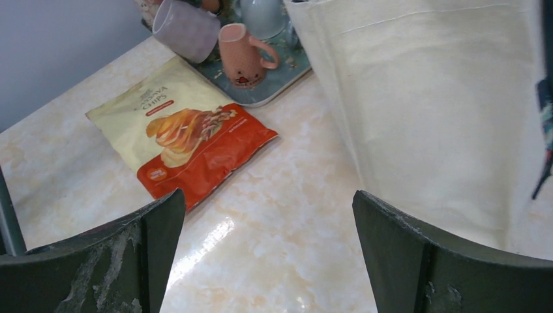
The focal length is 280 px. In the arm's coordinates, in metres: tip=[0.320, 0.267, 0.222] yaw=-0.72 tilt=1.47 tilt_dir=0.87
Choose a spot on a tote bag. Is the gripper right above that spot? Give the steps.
Tote bag: at (427, 65)
Going straight down, the gripper lands at: (303, 279)
Offset right in the image ≈ 0.115 m
Offset up in the image ≈ 0.108 m
Image right, in the arm's axes = (cos(yaw), sin(yaw)) = (cos(-0.72), sin(-0.72)) = (0.752, -0.659)
Image up, in the arm's axes = (-sin(yaw), cos(yaw)) = (0.659, 0.752)
Move = offset right × image right + offset up × image up = 0.115 × (0.752, -0.659) + 0.108 × (0.659, 0.752) = (0.158, 0.005) m
Goal = tip + move = (0.320, 0.267) + (0.158, 0.005) = (0.478, 0.272) m
Length of the move = √(0.158² + 0.005²) = 0.158 m
Lined up (within 0.02 m)? 0.158 ≥ 0.02, so no
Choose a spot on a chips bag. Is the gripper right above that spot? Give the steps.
Chips bag: at (185, 136)
Going straight down, the gripper lands at: (303, 279)
Offset right in the image ≈ -0.167 m
Offset up in the image ≈ 0.206 m
Image right, in the arm's axes = (cos(yaw), sin(yaw)) = (cos(-0.72), sin(-0.72)) = (0.752, -0.659)
Image up, in the arm's axes = (-sin(yaw), cos(yaw)) = (0.659, 0.752)
Move = offset right × image right + offset up × image up = -0.167 × (0.752, -0.659) + 0.206 × (0.659, 0.752) = (0.010, 0.265) m
Goal = tip + move = (0.320, 0.267) + (0.010, 0.265) = (0.330, 0.532) m
Length of the move = √(0.010² + 0.265²) = 0.265 m
Lined up (within 0.02 m)? 0.265 ≥ 0.02, so no
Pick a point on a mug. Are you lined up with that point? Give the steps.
Mug: at (246, 66)
Going straight down, the gripper lands at: (303, 279)
Offset right in the image ≈ -0.068 m
Offset up in the image ≈ 0.310 m
Image right, in the arm's axes = (cos(yaw), sin(yaw)) = (cos(-0.72), sin(-0.72)) = (0.752, -0.659)
Image up, in the arm's axes = (-sin(yaw), cos(yaw)) = (0.659, 0.752)
Move = offset right × image right + offset up × image up = -0.068 × (0.752, -0.659) + 0.310 × (0.659, 0.752) = (0.153, 0.278) m
Goal = tip + move = (0.320, 0.267) + (0.153, 0.278) = (0.473, 0.545) m
Length of the move = √(0.153² + 0.278²) = 0.317 m
Lined up (within 0.02 m)? 0.317 ≥ 0.02, so no
